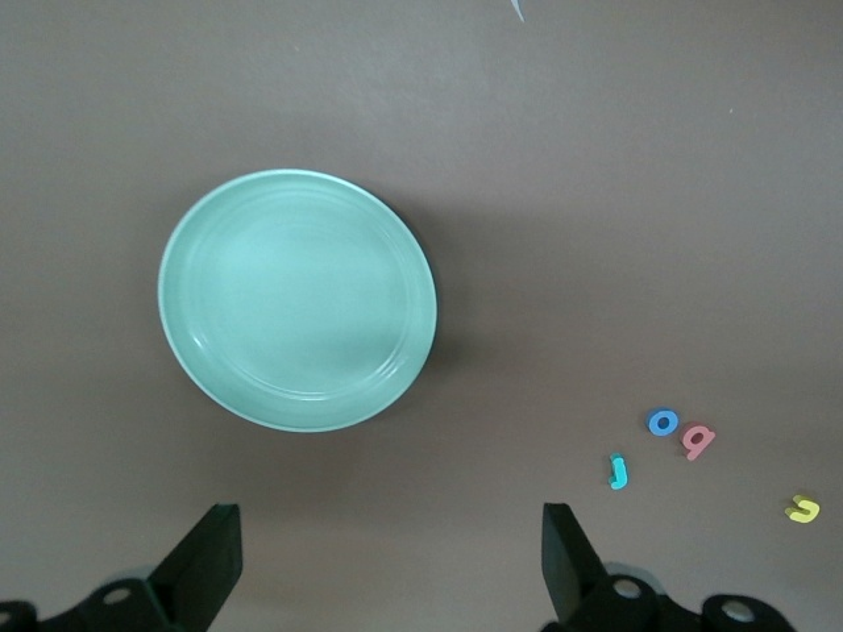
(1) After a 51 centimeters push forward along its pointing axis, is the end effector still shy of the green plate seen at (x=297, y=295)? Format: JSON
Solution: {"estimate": false}
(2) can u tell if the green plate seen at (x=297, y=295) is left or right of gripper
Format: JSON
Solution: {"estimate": "left"}
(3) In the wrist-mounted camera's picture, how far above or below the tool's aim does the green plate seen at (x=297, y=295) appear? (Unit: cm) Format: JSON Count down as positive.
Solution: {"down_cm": -6.2}
